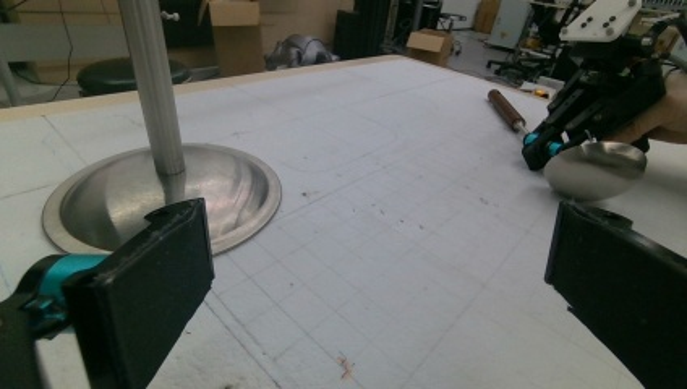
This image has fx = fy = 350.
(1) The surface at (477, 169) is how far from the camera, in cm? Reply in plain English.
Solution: 34.4 centimeters or so.
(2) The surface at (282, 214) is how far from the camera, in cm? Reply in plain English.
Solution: 24.5 centimeters or so.
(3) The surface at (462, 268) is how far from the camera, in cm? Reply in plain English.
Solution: 22.2 centimeters or so.
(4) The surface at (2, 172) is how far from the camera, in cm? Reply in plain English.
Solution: 24.8 centimeters or so.
